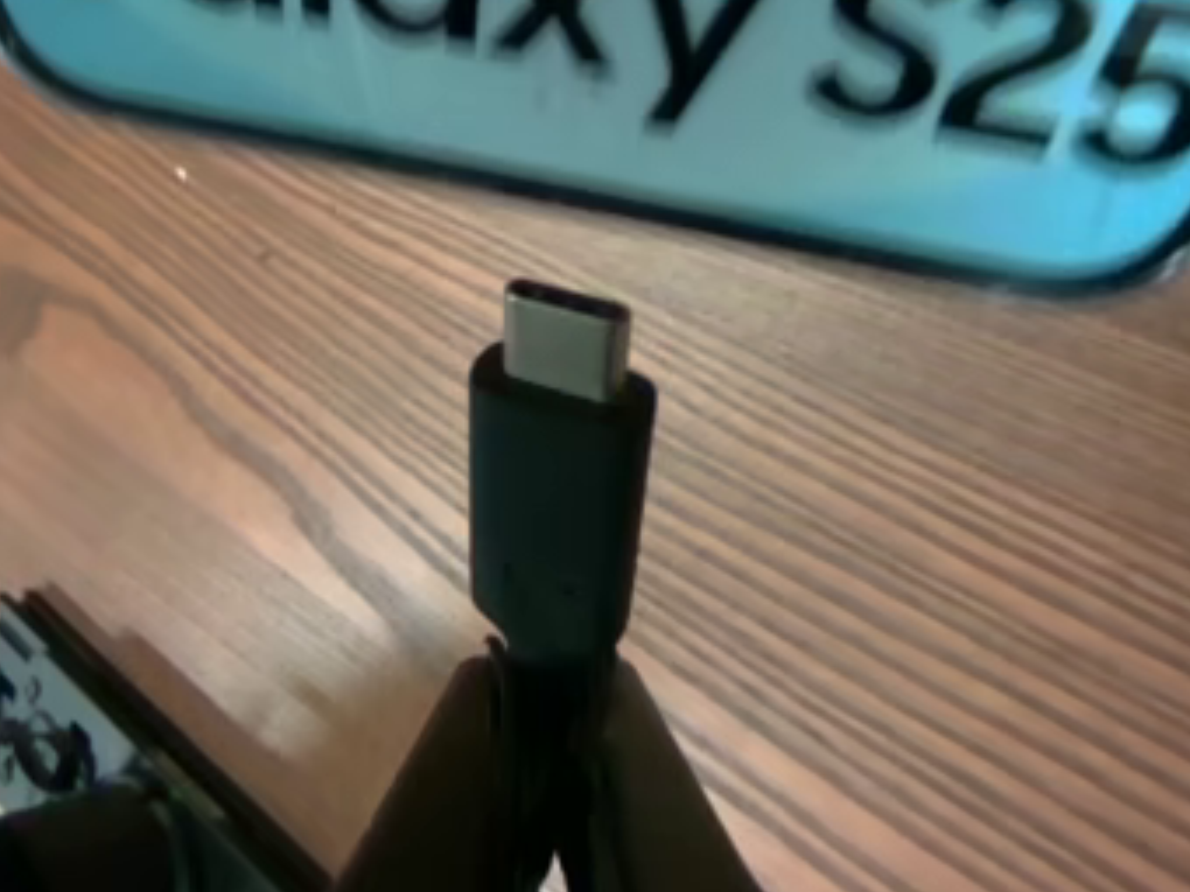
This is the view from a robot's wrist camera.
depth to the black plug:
8.2 cm
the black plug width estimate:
1.3 cm
